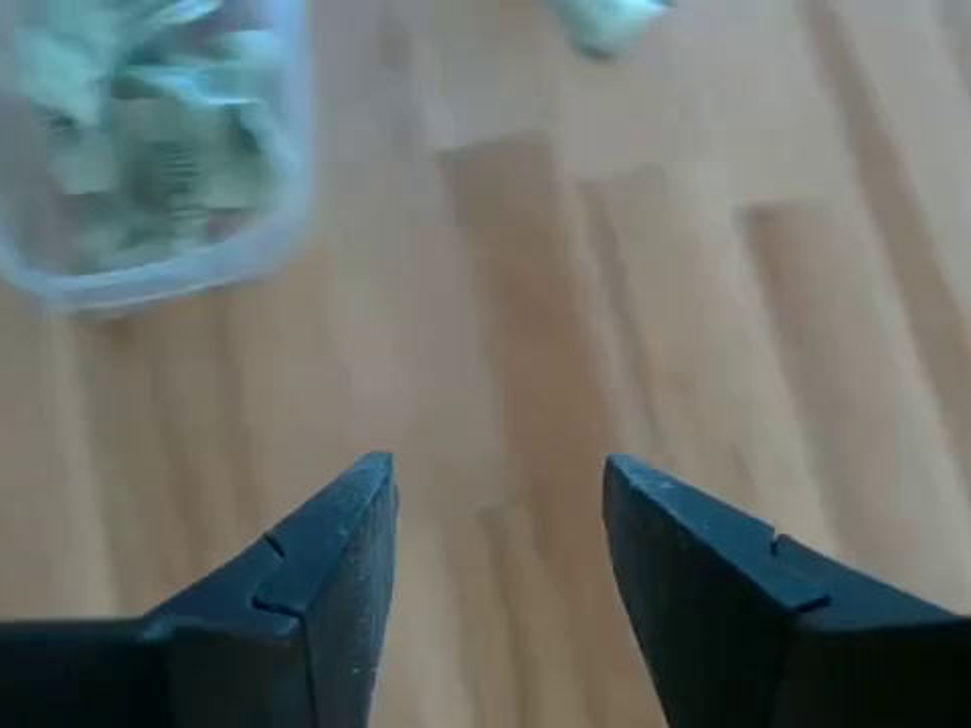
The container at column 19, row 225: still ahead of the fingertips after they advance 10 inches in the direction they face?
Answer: no
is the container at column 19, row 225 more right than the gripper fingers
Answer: no
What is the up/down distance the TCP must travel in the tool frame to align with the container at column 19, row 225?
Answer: up: 0.9 inches
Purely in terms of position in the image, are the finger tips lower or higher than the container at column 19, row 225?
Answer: lower
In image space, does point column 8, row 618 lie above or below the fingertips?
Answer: below
